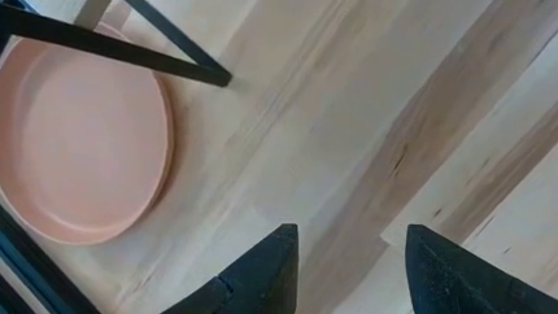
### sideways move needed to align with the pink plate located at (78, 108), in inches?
It's 8.6 inches left.

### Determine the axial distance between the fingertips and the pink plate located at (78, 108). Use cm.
Something like 25.8 centimetres.

